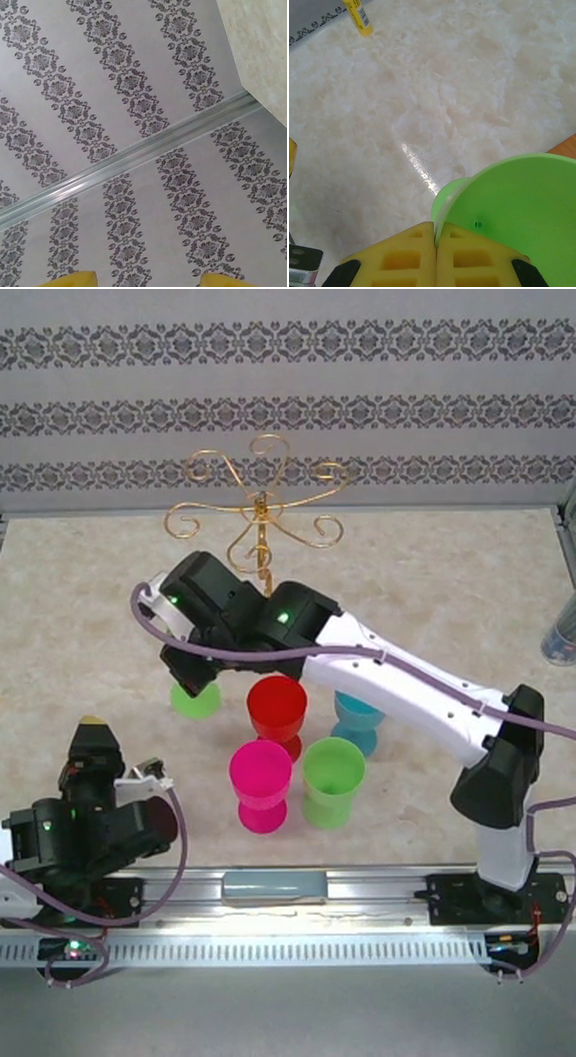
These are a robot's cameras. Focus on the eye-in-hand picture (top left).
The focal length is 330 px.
Input: What's the distance from my viewpoint to the spot at (242,125)? Roughly is fine.
Output: 0.71 metres
Input: What's the distance from my viewpoint to the spot at (76,234)? Roughly is fine.
Output: 0.67 metres
Input: What's the distance from my viewpoint to the patterned wall @ (7,89)? Roughly is fine.
Output: 0.66 metres
Input: What's the distance from my viewpoint to the spot at (46,141)? Roughly is fine.
Output: 0.73 metres
Input: What's the distance from my viewpoint to the spot at (216,188)? Roughly is fine.
Output: 0.61 metres
Input: What's the distance from my viewpoint to the spot at (203,271)? Roughly is fine.
Output: 0.49 metres
